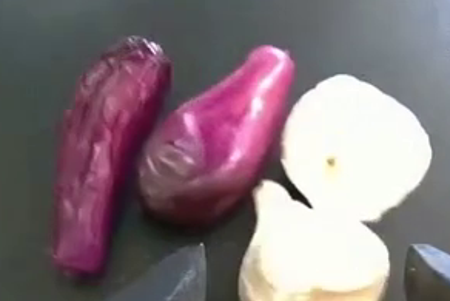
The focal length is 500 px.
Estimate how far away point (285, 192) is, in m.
0.132
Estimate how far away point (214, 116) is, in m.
0.129
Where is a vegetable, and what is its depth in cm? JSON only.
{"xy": [124, 84], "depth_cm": 13.0}
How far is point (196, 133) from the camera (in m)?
0.125
